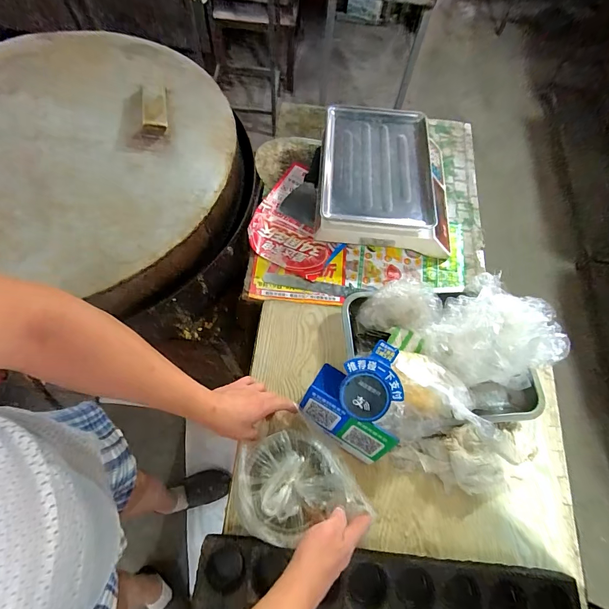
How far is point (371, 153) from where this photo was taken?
2.753 ft

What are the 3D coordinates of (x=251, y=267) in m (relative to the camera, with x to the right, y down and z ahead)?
(-0.119, -0.083, 0.789)

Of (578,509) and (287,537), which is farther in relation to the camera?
(578,509)

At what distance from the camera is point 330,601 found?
0.522 metres

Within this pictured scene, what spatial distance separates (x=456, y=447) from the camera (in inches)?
23.36

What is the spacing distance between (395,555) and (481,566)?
142 millimetres

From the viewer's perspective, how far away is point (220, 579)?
53.7 centimetres

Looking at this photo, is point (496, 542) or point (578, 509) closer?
point (496, 542)

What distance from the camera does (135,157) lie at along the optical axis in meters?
0.665

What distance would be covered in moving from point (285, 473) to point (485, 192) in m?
2.178

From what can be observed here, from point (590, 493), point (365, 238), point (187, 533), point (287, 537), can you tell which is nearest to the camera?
point (287, 537)

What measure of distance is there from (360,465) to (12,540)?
19.49 inches

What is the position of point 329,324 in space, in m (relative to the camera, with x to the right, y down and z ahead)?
(0.051, 0.041, 0.724)

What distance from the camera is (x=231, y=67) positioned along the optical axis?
2.072 meters

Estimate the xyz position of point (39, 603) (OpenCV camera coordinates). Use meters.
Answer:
(-0.211, 0.238, 0.279)

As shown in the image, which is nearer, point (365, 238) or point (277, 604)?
point (277, 604)

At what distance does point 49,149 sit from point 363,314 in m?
0.653

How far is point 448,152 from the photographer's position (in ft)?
3.303

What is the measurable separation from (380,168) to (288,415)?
1.937 feet

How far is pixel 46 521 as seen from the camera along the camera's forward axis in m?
0.304

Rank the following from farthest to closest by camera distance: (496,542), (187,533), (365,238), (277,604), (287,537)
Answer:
(187,533) → (365,238) → (496,542) → (287,537) → (277,604)

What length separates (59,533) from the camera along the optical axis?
1.015 feet

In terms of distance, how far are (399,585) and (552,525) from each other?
0.966ft
